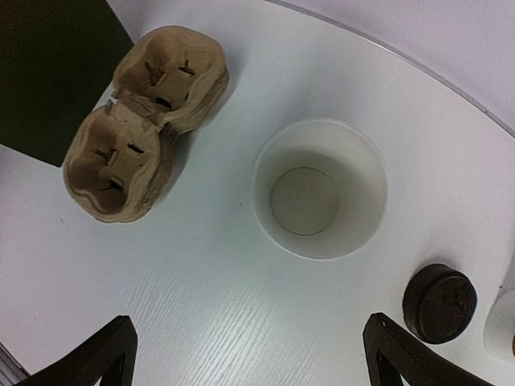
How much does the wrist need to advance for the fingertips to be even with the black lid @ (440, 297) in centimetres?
10.1 cm
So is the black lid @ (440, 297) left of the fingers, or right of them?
Right
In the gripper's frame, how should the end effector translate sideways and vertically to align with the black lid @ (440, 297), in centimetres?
20.8 cm right; 12.0 cm down
